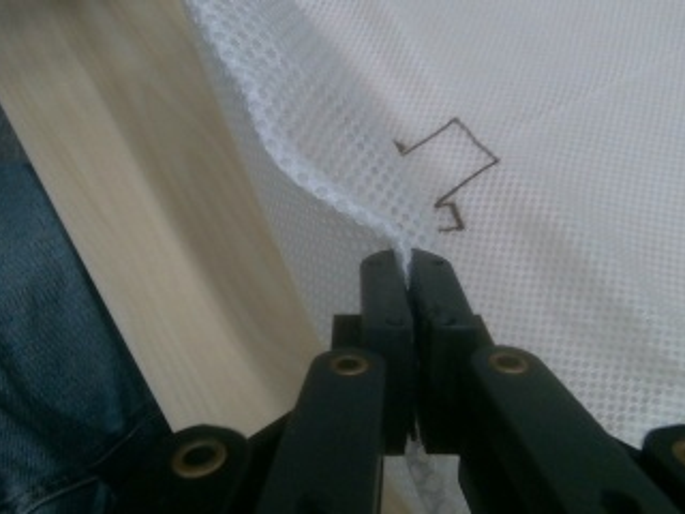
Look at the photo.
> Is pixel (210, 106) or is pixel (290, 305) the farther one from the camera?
pixel (210, 106)
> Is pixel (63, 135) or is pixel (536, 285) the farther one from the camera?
pixel (63, 135)
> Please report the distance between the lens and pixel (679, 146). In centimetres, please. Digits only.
22.8
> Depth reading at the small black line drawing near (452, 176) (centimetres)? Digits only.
22.3
